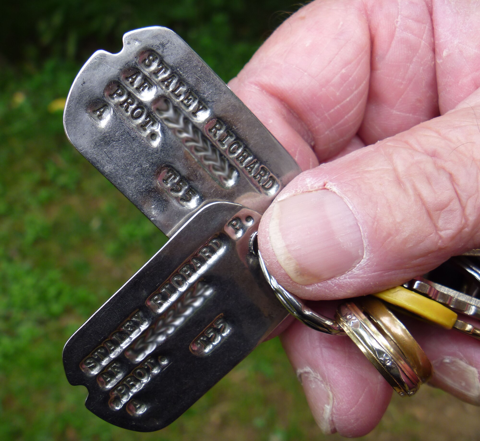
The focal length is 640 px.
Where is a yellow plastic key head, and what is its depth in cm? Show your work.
Position in the image: (419, 306)
Opposite edges: (374, 294), (455, 320)
Size in the image = sqrt((455 - 374)**2 + (320 - 294)**2) = 85 px
Real size ~ 1.8 cm
Distance from the camera = focal length * real size / size in the image = 640 * 1.8 / 85 = 13.6 cm
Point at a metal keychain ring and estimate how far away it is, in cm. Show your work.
Position in the image: (297, 303)
Opposite edges: (251, 240), (345, 334)
Size in the image = sqrt((345 - 251)**2 + (334 - 240)**2) = 133 px
Real size ~ 2.9 cm
Distance from the camera = focal length * real size / size in the image = 640 * 2.9 / 133 = 14.0 cm
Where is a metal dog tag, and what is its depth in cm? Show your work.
Position in the image: (171, 131)
Opposite edges: (81, 71), (273, 198)
Size in the image = sqrt((273 - 81)**2 + (198 - 71)**2) = 230 px
Real size ~ 5.0 cm
Distance from the camera = focal length * real size / size in the image = 640 * 5.0 / 230 = 13.9 cm
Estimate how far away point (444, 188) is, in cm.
13.2
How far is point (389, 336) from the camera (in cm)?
13.4
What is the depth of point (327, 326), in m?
0.14
